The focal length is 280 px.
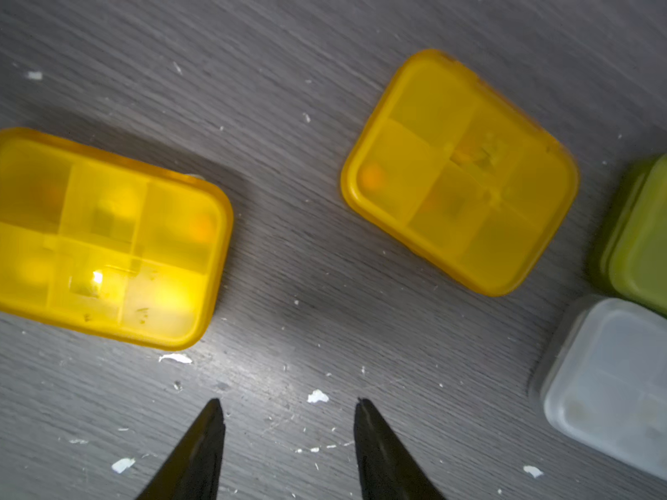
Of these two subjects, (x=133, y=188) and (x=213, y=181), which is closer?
(x=133, y=188)

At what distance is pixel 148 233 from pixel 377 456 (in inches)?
4.17

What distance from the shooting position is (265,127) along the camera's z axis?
0.128 metres

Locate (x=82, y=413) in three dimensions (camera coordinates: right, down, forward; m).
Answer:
(-0.125, 0.076, 0.124)

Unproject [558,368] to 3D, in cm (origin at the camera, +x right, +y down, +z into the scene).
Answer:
(11.4, 5.7, 16.0)

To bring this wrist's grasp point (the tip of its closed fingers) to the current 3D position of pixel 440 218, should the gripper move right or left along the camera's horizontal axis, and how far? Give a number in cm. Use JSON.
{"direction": "right", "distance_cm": 5.7}

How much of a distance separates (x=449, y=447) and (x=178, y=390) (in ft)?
0.488

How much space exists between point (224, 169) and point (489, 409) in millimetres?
184

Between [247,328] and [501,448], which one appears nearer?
[247,328]

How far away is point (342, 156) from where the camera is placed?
0.137 m

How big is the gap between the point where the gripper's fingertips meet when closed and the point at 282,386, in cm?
5.2

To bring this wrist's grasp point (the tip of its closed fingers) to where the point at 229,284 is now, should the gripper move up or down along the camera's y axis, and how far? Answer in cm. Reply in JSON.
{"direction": "up", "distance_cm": 3.5}

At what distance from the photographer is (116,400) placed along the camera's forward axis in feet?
0.414

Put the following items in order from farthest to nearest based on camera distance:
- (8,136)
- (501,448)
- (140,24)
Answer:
(501,448)
(140,24)
(8,136)

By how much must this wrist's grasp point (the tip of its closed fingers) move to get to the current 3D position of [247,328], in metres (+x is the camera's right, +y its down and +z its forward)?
(-0.032, -0.014, 0.041)

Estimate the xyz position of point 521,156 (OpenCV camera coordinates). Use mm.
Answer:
(78, -37, 129)

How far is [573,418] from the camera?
0.155m

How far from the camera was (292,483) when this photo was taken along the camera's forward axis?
5.83 inches

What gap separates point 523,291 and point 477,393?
2.22 inches

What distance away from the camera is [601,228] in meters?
0.166

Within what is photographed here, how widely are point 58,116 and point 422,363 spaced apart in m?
0.207

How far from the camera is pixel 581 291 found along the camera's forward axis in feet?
0.556

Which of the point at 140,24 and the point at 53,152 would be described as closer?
the point at 53,152

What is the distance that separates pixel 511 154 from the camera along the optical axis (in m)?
0.129

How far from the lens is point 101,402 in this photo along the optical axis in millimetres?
125

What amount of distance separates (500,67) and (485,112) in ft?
0.129

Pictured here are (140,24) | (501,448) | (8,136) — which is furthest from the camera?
(501,448)
